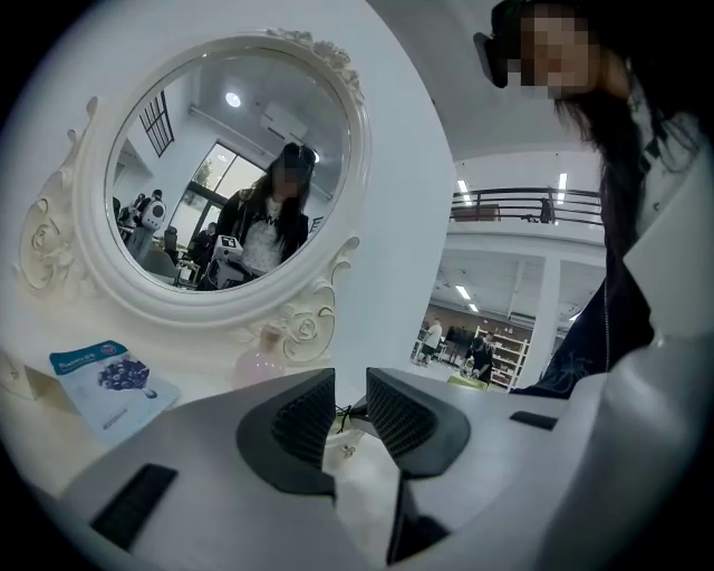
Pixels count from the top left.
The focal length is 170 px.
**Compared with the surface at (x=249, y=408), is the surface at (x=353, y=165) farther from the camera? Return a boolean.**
True

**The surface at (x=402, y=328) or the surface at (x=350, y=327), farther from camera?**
The surface at (x=402, y=328).

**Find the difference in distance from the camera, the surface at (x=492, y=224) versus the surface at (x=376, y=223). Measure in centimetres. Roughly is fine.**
Approx. 162 cm.

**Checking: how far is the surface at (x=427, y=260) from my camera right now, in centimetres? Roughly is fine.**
Approx. 73 cm.

